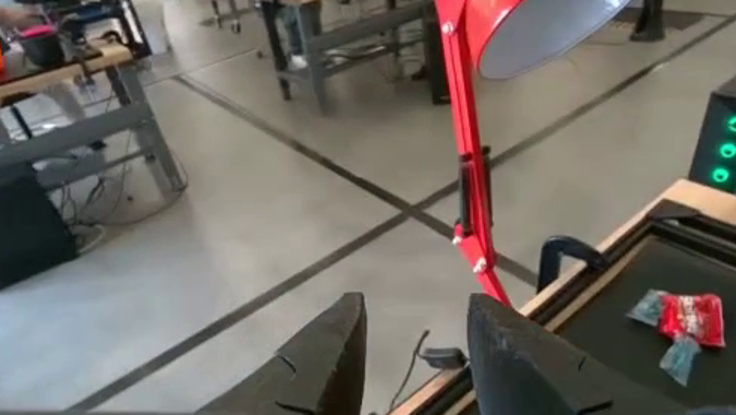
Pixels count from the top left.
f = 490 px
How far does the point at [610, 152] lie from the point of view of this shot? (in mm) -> about 2666mm
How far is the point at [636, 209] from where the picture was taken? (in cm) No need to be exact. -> about 221cm
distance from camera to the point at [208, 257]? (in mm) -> about 2433mm
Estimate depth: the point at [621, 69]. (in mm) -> about 3595mm
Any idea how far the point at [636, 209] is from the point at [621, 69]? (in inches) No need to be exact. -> about 72in
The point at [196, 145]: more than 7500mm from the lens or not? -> no
